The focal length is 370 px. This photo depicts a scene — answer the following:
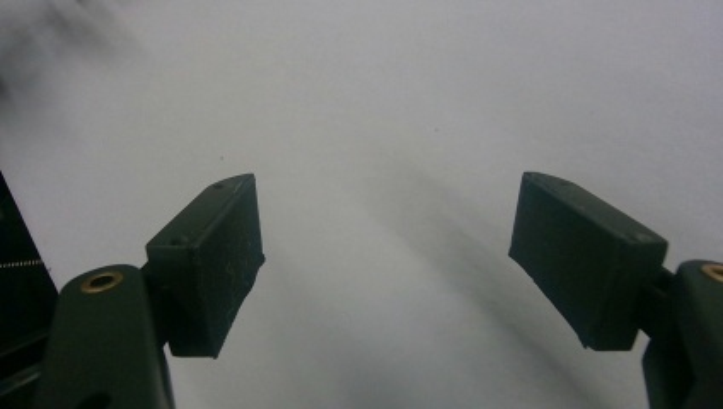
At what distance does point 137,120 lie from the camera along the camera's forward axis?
0.230 meters

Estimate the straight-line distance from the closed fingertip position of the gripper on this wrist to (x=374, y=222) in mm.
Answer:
41

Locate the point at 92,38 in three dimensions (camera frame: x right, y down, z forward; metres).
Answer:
(-0.206, -0.129, 0.283)

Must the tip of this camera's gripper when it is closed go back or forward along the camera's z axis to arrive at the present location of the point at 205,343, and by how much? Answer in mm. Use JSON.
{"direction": "back", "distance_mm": 37}

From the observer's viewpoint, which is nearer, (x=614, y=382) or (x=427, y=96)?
(x=614, y=382)

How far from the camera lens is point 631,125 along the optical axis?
13.8 cm

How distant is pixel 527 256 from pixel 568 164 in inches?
2.39

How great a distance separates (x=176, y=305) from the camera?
72 millimetres

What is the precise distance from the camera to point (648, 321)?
0.229 ft

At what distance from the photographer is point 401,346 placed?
13.2 centimetres

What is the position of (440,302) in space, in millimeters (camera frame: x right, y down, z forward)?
(29, 35, 133)

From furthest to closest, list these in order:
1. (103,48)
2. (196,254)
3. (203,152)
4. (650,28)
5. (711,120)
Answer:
(103,48), (203,152), (650,28), (711,120), (196,254)

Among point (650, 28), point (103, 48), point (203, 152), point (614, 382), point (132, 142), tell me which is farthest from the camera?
point (103, 48)

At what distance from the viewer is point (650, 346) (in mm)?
68

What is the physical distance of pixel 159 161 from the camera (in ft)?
0.686

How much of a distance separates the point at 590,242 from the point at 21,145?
0.346 meters

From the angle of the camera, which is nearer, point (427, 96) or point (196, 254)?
point (196, 254)

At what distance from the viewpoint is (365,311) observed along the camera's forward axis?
0.141 metres

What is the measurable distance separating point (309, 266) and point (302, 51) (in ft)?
0.398

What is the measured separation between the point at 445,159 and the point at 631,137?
0.222ft

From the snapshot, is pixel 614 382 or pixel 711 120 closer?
pixel 614 382

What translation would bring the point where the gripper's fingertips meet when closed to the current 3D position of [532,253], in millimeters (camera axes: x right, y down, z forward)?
(36, 4, -17)

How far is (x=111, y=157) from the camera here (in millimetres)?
224

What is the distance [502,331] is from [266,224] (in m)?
0.107

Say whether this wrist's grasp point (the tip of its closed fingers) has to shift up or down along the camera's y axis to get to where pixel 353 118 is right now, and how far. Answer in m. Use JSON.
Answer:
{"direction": "up", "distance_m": 0.050}

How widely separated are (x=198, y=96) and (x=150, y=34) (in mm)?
86

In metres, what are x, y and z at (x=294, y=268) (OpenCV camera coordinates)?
(-0.028, 0.027, 0.157)
